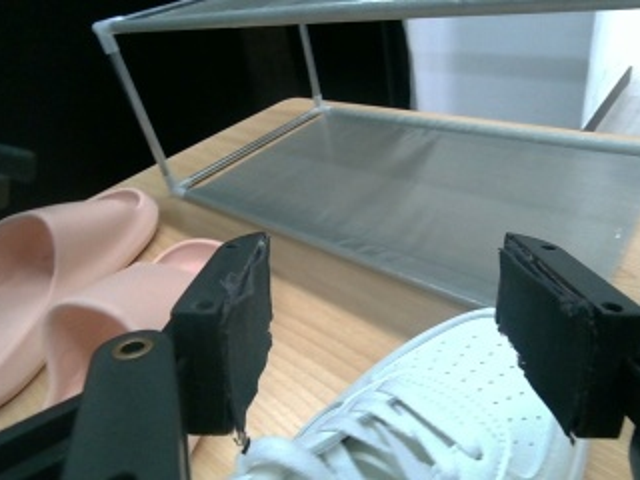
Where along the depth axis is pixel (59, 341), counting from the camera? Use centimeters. 26.5 centimeters
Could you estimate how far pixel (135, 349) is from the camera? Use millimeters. 68 millimeters
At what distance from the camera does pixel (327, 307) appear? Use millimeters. 321 millimeters
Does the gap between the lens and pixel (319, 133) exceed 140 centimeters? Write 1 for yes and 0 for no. 0
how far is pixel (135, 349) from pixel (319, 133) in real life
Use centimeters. 53.9 centimeters
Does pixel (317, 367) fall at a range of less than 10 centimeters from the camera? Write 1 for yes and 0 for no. 0
